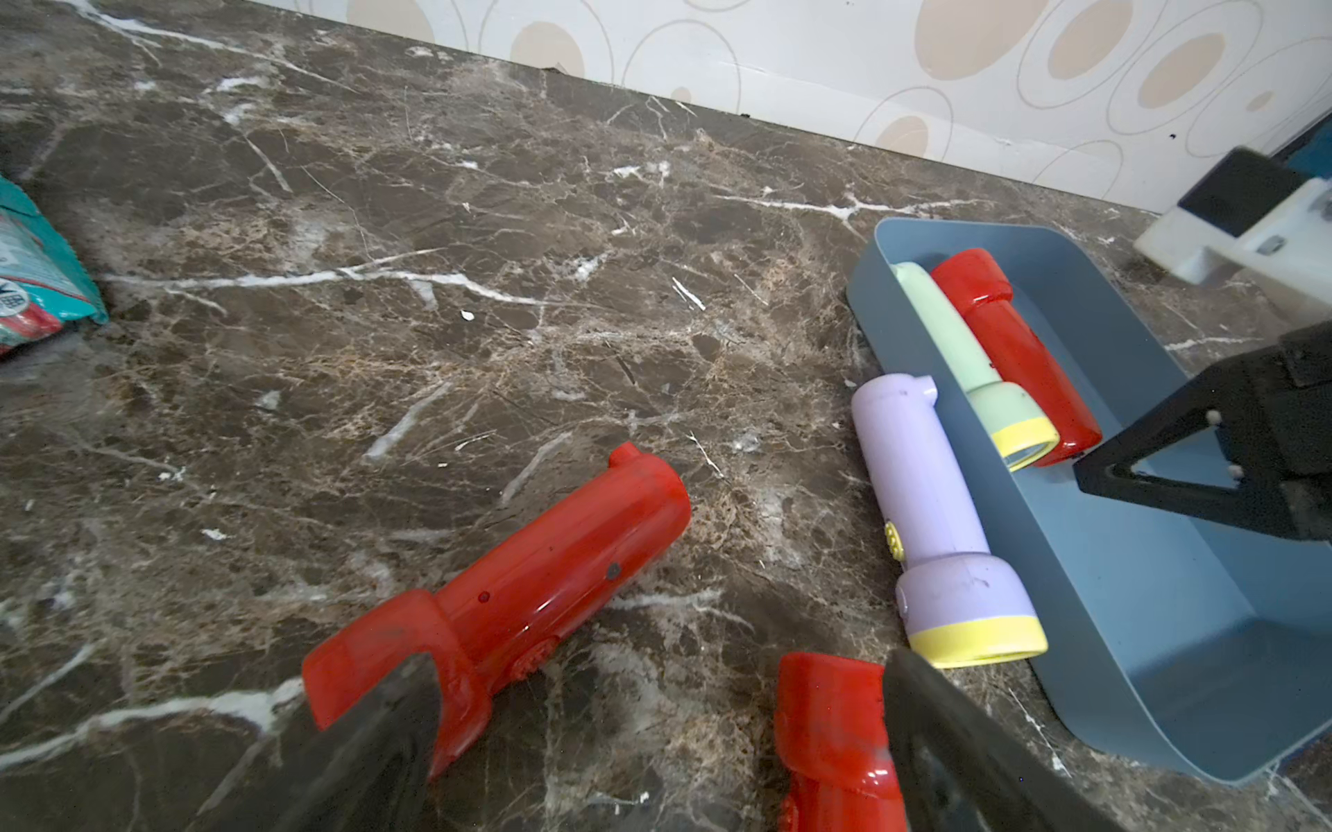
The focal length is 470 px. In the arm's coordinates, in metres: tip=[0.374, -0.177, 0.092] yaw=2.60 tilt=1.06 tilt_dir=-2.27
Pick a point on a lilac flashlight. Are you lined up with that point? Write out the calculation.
Lilac flashlight: at (964, 604)
Spot straight below the gripper: (598, 701)
Error right in the picture ≈ 0.128 m
Error up in the picture ≈ 0.028 m
Picture right, in the arm's axes = (cos(yaw), sin(yaw)) = (cos(2.60), sin(2.60)) = (-0.857, 0.516)
Picture up, in the arm's axes = (-sin(yaw), cos(yaw)) = (-0.516, -0.857)
Move = error right × picture right + error up × picture up = 0.128 × (-0.857, 0.516) + 0.028 × (-0.516, -0.857) = (-0.124, 0.042) m
Goal = tip + move = (0.374, -0.177) + (-0.124, 0.042) = (0.250, -0.135) m
Distance to move = √((-0.124)² + 0.042²) = 0.131 m
Lined up (within 0.02 m)? 0.131 ≥ 0.02, so no
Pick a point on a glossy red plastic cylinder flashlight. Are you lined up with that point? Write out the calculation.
Glossy red plastic cylinder flashlight: at (968, 275)
Spot straight below the gripper: (598, 701)
Error right in the picture ≈ 0.201 m
Error up in the picture ≈ 0.206 m
Picture right, in the arm's axes = (cos(yaw), sin(yaw)) = (cos(2.60), sin(2.60)) = (-0.857, 0.516)
Picture up, in the arm's axes = (-sin(yaw), cos(yaw)) = (-0.516, -0.857)
Move = error right × picture right + error up × picture up = 0.201 × (-0.857, 0.516) + 0.206 × (-0.516, -0.857) = (-0.279, -0.073) m
Goal = tip + move = (0.374, -0.177) + (-0.279, -0.073) = (0.095, -0.250) m
Distance to move = √((-0.279)² + (-0.073)²) = 0.288 m
Lined up (within 0.02 m)? 0.288 ≥ 0.02, so no
